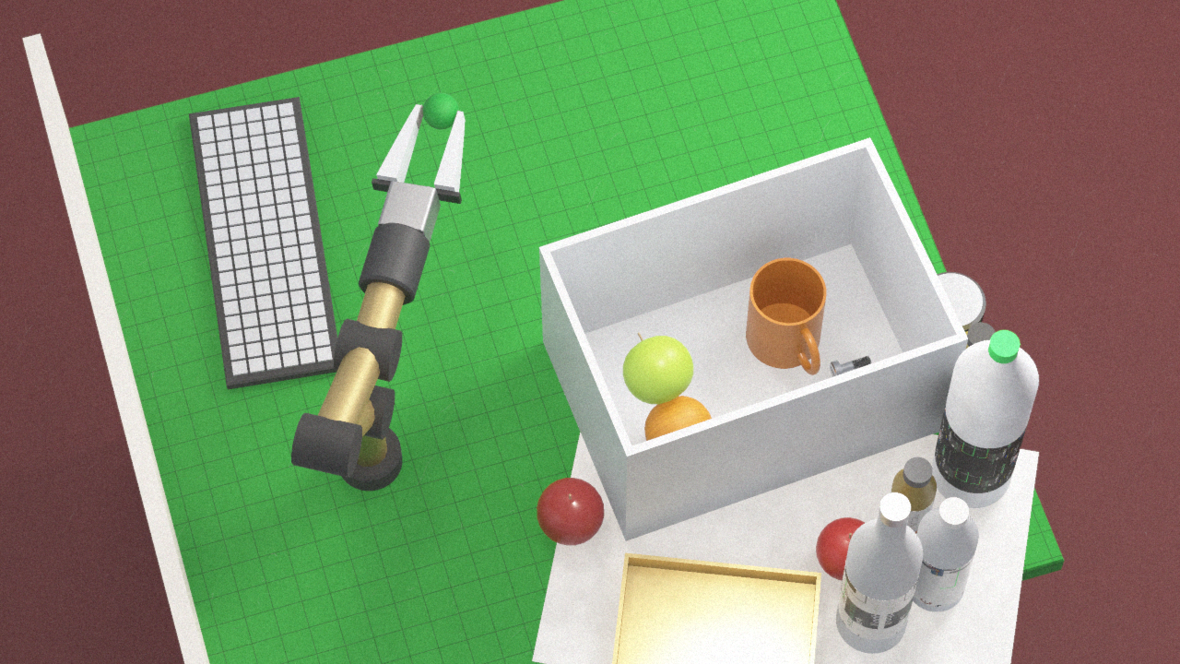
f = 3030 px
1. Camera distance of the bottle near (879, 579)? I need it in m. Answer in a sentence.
From where the picture was taken, the bottle near (879, 579) is about 3.06m away.
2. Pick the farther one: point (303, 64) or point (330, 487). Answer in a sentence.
Comparing point (330, 487) and point (303, 64), the more distant object is point (303, 64).
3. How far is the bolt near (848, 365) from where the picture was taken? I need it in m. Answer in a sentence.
The distance between the lens and the bolt near (848, 365) is 3.36m.
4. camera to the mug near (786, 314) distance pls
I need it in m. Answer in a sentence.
The depth of the mug near (786, 314) is 3.41m.
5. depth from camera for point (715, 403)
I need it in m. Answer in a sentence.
The estimated depth of point (715, 403) from the camera is 3.36m.
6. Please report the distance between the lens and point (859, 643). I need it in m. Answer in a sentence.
From the lens, point (859, 643) is about 3.21m away.
